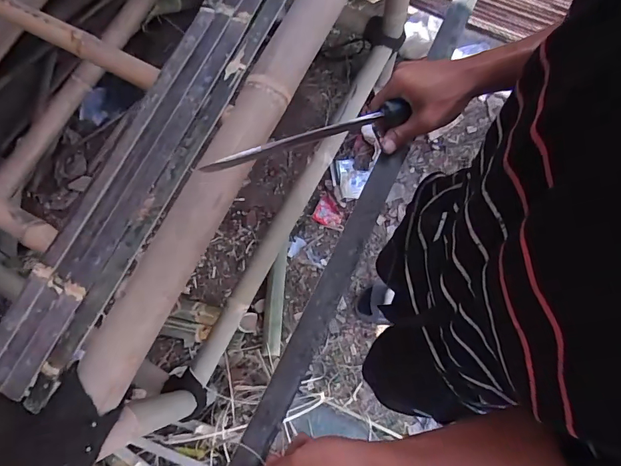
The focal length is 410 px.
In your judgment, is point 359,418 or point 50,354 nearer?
point 50,354

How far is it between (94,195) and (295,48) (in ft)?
1.237

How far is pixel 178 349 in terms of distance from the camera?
139.5 centimetres

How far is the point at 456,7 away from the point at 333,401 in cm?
115.2

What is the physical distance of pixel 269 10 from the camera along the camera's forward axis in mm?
654

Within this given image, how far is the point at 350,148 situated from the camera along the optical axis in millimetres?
1549

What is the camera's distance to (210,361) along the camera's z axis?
113.0 cm

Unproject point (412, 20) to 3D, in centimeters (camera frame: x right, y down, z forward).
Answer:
(40.9, -85.1, 165.5)

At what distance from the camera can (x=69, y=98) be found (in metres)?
1.322

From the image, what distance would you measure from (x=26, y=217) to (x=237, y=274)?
87.1 centimetres

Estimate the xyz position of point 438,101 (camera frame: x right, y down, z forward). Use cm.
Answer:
(14.2, -14.6, 45.7)

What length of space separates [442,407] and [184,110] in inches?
24.55

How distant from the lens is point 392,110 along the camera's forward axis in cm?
47.9

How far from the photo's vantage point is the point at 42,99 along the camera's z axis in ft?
5.069

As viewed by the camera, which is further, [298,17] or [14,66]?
[14,66]

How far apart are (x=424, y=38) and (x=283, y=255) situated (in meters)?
1.031

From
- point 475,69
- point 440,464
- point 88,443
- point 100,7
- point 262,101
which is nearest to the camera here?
point 440,464

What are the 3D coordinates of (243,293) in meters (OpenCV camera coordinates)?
(-0.184, 0.167, 1.140)

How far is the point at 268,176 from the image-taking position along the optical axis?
1506mm

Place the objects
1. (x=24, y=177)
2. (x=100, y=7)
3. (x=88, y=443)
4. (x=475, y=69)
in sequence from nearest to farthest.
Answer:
(x=475, y=69), (x=88, y=443), (x=24, y=177), (x=100, y=7)

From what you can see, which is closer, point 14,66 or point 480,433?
point 480,433

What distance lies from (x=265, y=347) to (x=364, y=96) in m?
0.903

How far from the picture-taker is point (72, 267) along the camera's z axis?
566 millimetres
